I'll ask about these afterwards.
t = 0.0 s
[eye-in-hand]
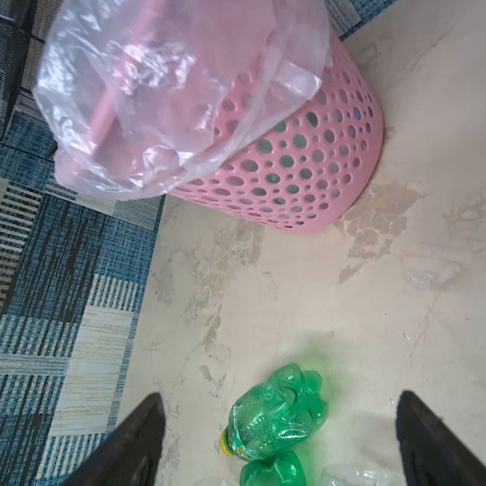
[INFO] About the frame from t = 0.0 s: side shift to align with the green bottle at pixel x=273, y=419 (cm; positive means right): -0.3
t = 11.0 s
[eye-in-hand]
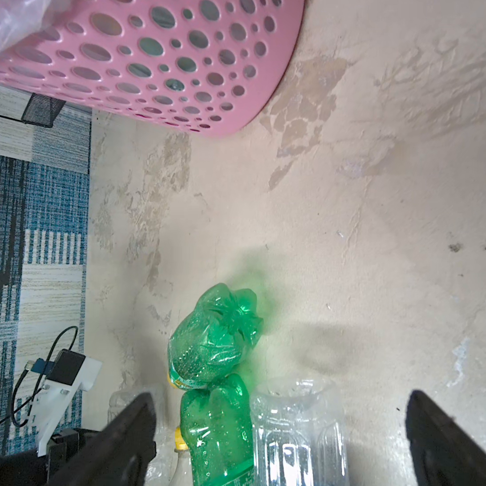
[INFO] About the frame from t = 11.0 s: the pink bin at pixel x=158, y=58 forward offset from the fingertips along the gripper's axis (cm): 17.8
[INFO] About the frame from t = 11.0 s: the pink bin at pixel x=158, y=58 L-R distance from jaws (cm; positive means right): -8.1
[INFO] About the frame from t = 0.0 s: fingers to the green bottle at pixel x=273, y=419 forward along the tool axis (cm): 10.7
